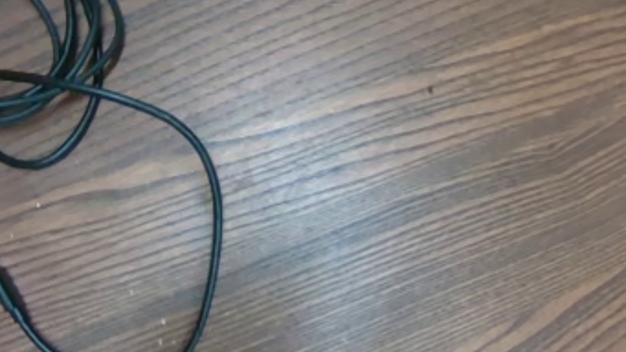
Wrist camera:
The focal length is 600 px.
**Work out how far pixel (461, 178) is from the camera's viewpoint.**
14.0 inches

**What distance is pixel (485, 63) from the camera at?**
14.5 inches

**Quick sanity check: pixel (520, 61) more than 11 inches out from the camera? Yes or no?**
Yes

**Estimate how far pixel (318, 129) lies from pixel (335, 59) in the physical scene.**
1.7 inches

**At what distance from the camera does pixel (612, 164) appear?**
14.4 inches

